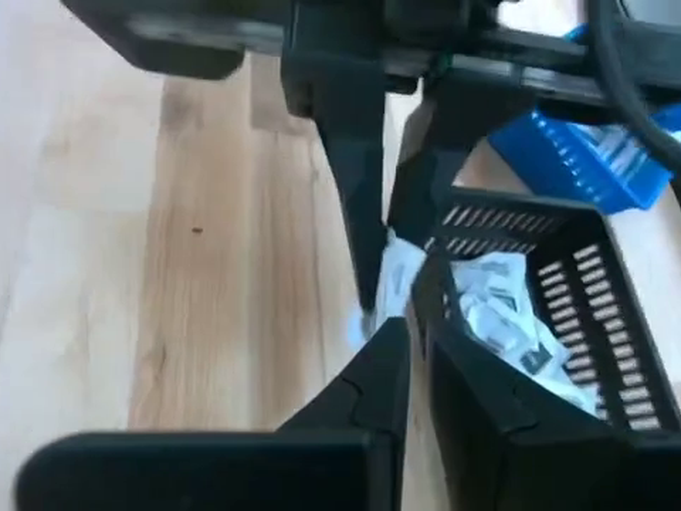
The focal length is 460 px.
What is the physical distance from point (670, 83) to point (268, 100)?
194 millimetres

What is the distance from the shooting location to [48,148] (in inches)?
8.02

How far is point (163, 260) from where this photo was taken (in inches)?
7.88

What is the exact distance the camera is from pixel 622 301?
221 millimetres

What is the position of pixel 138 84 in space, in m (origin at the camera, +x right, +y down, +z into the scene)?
(-0.099, -0.084, 0.233)

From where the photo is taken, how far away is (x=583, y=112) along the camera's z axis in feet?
0.54

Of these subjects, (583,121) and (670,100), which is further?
(583,121)

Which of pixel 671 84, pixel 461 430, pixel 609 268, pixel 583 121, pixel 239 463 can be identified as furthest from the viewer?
pixel 609 268

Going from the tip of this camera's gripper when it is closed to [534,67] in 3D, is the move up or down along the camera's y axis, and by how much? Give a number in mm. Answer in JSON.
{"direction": "up", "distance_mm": 75}

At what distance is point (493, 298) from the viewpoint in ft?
0.75

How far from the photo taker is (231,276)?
20.7 cm

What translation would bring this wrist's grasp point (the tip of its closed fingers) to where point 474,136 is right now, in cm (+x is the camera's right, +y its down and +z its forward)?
(2.1, -5.4, 2.4)

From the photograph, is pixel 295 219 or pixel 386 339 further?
pixel 295 219

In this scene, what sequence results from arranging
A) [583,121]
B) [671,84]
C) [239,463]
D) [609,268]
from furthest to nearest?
1. [609,268]
2. [583,121]
3. [671,84]
4. [239,463]

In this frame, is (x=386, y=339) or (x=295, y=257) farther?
(x=295, y=257)

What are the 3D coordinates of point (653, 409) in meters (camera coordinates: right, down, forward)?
(0.145, 0.072, 0.202)

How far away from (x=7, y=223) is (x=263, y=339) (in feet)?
0.35

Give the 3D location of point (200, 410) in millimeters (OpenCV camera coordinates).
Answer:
(-53, 59, 180)

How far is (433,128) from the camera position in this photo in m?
0.13

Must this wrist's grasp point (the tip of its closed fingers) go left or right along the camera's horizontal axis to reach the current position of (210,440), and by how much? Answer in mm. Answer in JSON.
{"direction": "left", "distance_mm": 29}

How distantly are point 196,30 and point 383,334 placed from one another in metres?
0.10

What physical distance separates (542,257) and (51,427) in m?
0.24

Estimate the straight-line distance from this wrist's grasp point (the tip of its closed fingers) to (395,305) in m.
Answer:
0.03

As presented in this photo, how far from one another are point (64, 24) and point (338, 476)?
270 millimetres

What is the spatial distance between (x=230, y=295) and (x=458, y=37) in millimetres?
137

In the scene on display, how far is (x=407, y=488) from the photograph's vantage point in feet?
0.63

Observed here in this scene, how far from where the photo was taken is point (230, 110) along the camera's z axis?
0.25 metres
